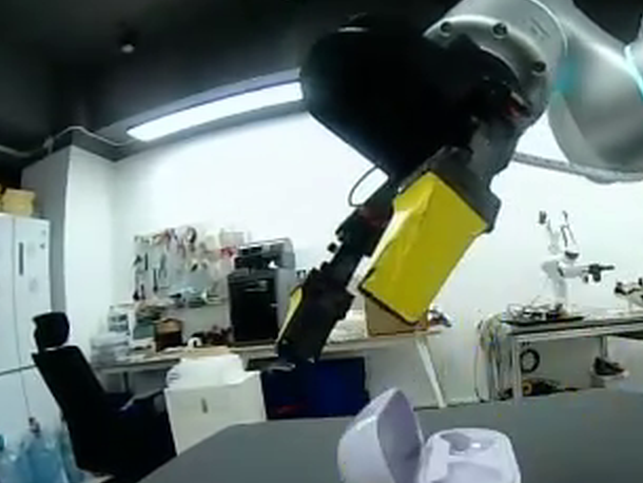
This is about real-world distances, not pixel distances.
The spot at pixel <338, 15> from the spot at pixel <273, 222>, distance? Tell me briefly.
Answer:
The distance is about 1.65 meters.
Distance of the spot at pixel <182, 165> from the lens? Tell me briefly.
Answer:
The camera is 3.78 meters from the spot at pixel <182, 165>.
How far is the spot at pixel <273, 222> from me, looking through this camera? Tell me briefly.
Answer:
About 3.41 meters.
